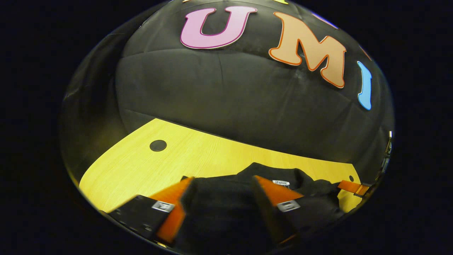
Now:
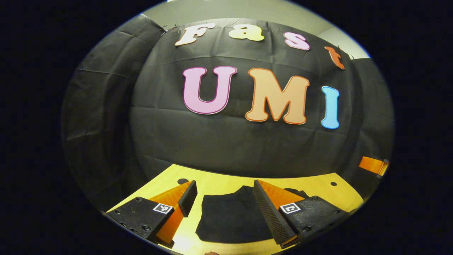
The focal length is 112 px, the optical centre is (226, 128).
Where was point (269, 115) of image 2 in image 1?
[303, 61]
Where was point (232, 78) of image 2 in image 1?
[251, 16]
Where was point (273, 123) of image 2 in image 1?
[306, 73]
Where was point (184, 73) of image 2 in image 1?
[186, 15]
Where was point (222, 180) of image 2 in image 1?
[218, 146]
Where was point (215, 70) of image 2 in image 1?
[227, 8]
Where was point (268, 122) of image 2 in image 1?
[299, 70]
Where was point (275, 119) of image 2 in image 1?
[310, 68]
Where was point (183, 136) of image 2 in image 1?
[172, 80]
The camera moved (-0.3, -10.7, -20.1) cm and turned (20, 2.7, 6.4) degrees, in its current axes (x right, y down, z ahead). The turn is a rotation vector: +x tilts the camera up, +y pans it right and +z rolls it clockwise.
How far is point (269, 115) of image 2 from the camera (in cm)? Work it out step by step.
In image 1: (303, 61)
Lens distortion: too large to triangulate
Estimated depth ≈ 53.7 cm
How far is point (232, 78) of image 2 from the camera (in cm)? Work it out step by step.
In image 1: (251, 16)
Lens distortion: too large to triangulate
Estimated depth ≈ 54.6 cm
